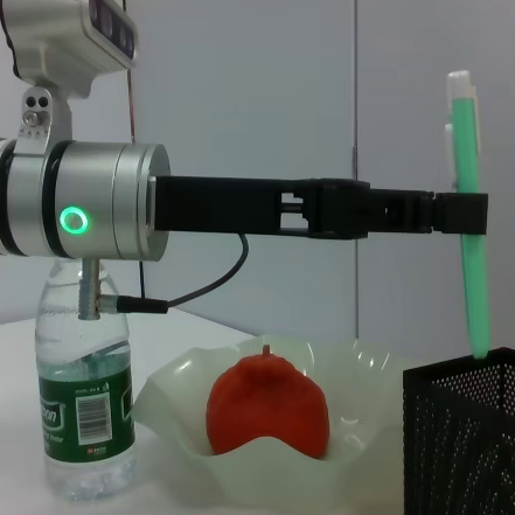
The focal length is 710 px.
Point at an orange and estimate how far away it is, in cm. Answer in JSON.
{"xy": [266, 404], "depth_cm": 47.4}
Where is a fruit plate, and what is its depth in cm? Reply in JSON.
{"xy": [178, 404], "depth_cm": 51.9}
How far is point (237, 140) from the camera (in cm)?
78.1
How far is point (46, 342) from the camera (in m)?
0.439
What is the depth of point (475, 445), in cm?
31.2
